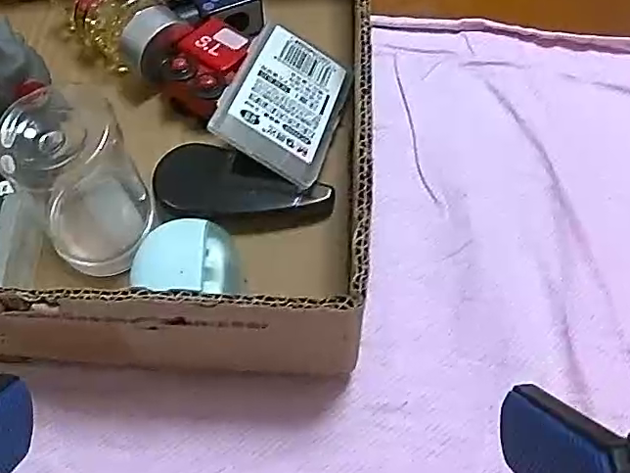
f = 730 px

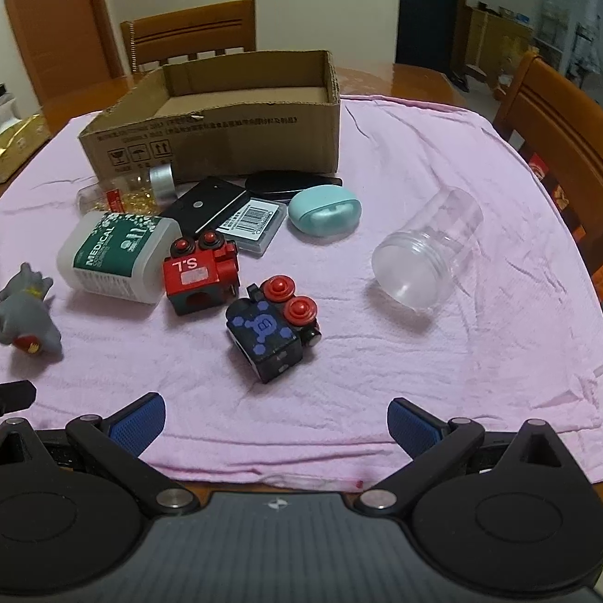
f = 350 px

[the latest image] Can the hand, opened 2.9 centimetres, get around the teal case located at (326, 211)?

no

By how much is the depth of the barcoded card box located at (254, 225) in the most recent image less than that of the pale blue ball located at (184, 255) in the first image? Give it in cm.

5.5

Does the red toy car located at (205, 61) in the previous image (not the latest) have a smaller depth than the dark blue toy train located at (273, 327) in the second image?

no

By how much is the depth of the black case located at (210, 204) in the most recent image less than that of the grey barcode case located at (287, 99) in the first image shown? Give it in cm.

8.0

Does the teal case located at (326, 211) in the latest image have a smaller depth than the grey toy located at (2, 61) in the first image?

yes

